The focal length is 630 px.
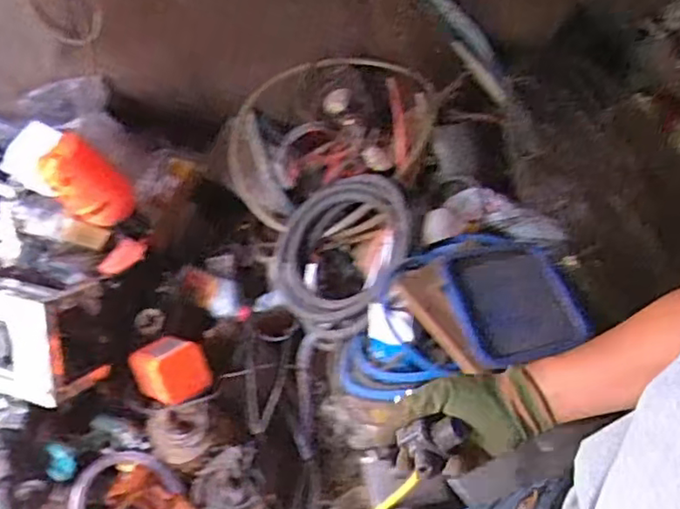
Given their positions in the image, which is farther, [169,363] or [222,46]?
[222,46]

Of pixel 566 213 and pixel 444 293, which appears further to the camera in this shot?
pixel 566 213

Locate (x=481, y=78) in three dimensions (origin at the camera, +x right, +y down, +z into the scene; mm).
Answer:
(375, -465, 1672)

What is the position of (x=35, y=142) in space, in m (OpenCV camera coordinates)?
(-0.762, -0.280, 1.577)

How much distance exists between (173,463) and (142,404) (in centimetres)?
15.3

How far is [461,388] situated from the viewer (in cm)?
59.6

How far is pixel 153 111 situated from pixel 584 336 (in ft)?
4.507

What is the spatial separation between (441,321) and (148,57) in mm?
1112

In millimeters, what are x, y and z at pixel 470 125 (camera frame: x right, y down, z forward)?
(292, -288, 1413)

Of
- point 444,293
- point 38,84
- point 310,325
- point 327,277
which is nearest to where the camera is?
point 444,293

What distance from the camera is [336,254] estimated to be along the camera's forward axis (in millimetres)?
1503

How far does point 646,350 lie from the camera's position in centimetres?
53.9

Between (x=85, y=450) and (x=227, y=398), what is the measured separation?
30.9 centimetres

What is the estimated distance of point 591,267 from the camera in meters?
1.095

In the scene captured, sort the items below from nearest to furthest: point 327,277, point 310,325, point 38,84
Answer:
point 310,325, point 327,277, point 38,84

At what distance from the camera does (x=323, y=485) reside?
4.801ft

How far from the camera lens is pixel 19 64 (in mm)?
1664

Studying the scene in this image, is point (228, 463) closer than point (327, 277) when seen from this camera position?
Yes

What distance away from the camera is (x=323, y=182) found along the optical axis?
143.0cm

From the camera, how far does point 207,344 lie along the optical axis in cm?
141.5

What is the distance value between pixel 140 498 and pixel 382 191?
81.9 centimetres

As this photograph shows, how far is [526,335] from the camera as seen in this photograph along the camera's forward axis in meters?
1.050

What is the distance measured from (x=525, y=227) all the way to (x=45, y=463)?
1.085m
